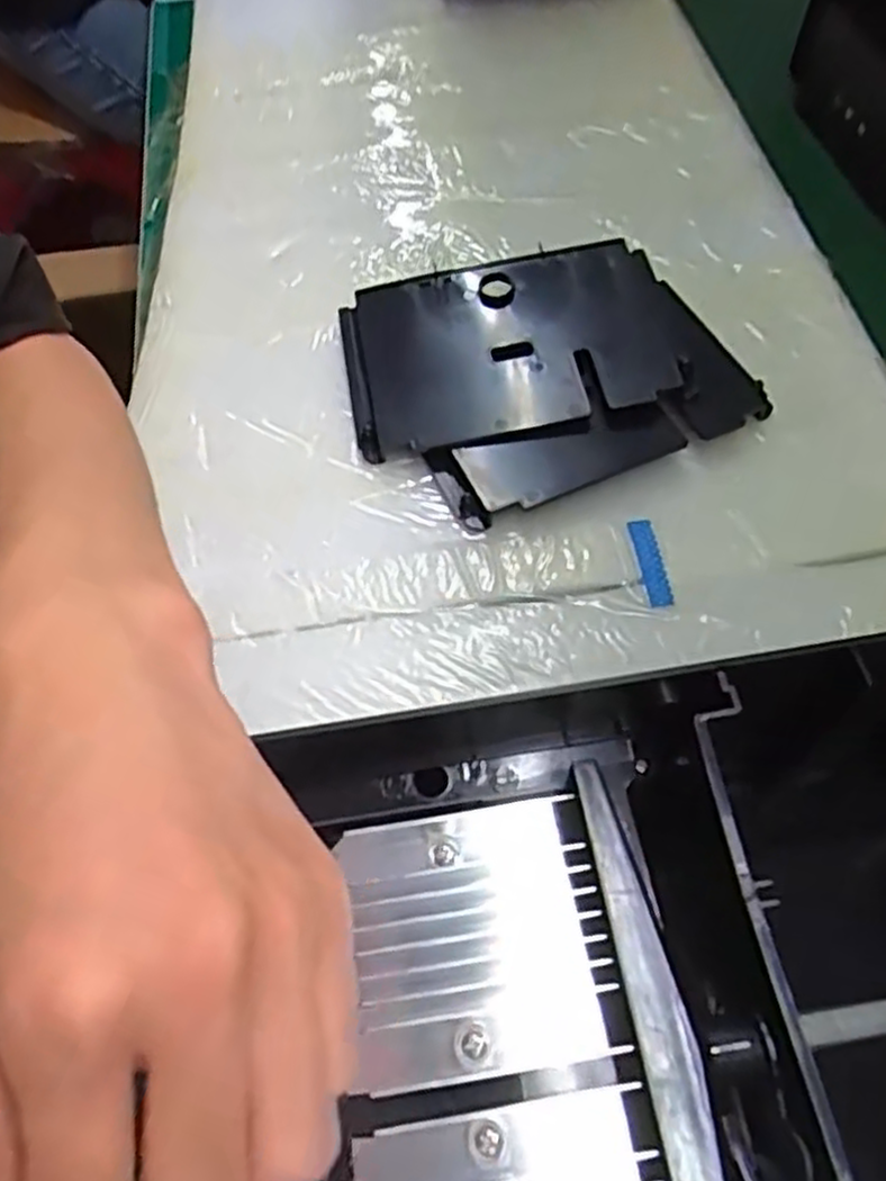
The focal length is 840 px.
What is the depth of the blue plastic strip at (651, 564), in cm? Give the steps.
Opposite edges: (638, 520), (662, 608)
Physical span ≈ 4.5 cm
Span in pixels = sqrt((662 - 638)^2 + (608 - 520)^2) = 91 px
Depth = focal length * physical span / span in pixels = 840 * 4.5 / 91 = 41.5 cm
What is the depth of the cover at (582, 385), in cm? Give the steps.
Opposite edges: (364, 459), (705, 325)
Physical span ≈ 20.5 cm
Span in pixels = sqrt((705 - 364)^2 + (459 - 325)^2) = 366 px
Depth = focal length * physical span / span in pixels = 840 * 20.5 / 366 = 47.0 cm
